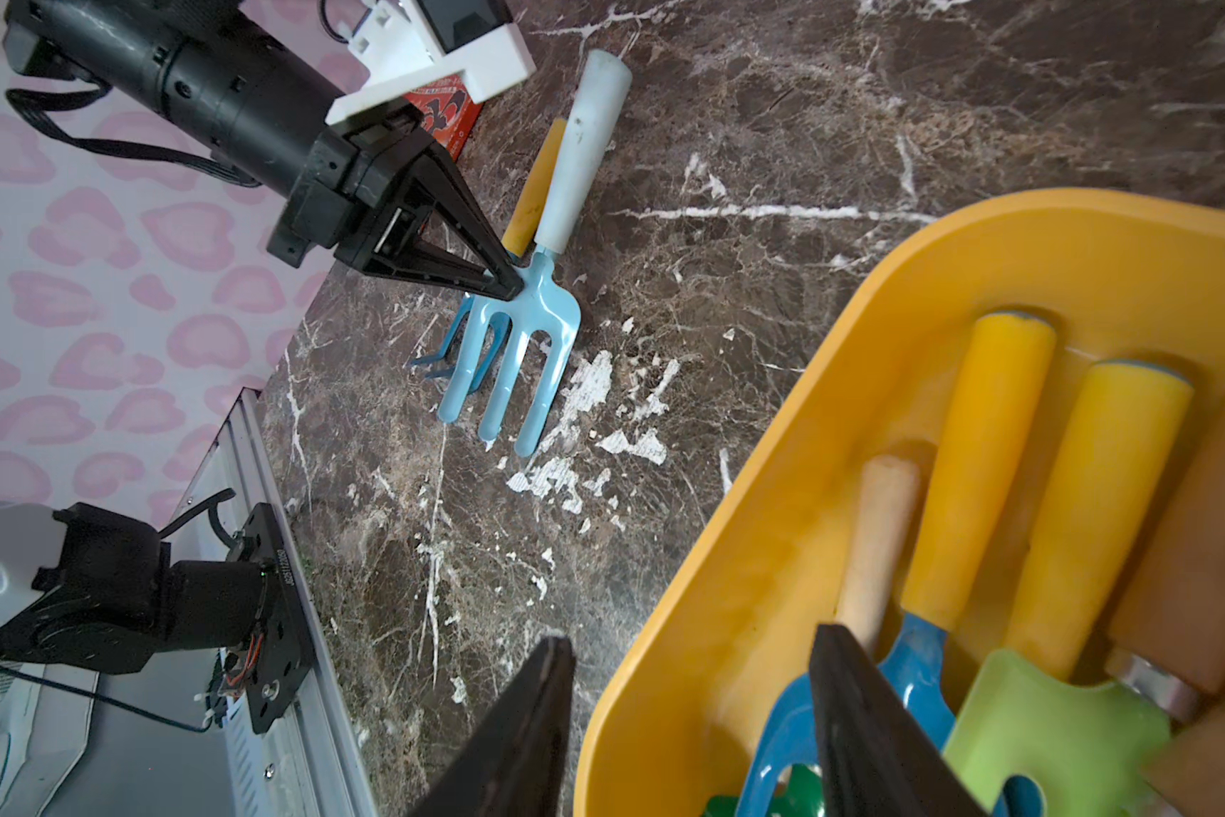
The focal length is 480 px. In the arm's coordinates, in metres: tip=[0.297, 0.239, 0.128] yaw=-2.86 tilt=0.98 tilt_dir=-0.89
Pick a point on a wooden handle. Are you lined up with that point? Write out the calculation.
Wooden handle: pixel (1170, 634)
Going straight down, the gripper lands at: (842, 642)
Gap right in the picture ~ 0.091 m
Gap up in the picture ~ 0.006 m
Picture right, in the arm's axes = (cos(yaw), sin(yaw)) = (cos(-2.86), sin(-2.86)) = (-0.961, -0.278)
Picture up, in the arm's axes = (-sin(yaw), cos(yaw)) = (0.278, -0.961)
Move = gap right * picture right + gap up * picture up = 0.091 * (-0.961, -0.278) + 0.006 * (0.278, -0.961) = (-0.086, -0.031) m
Target = tip + move = (0.297, 0.239) + (-0.086, -0.031) = (0.211, 0.208) m
Length of the move = sqrt((-0.086)**2 + (-0.031)**2) = 0.091 m
Lined up (within 0.02 m)? 0.091 >= 0.02, so no
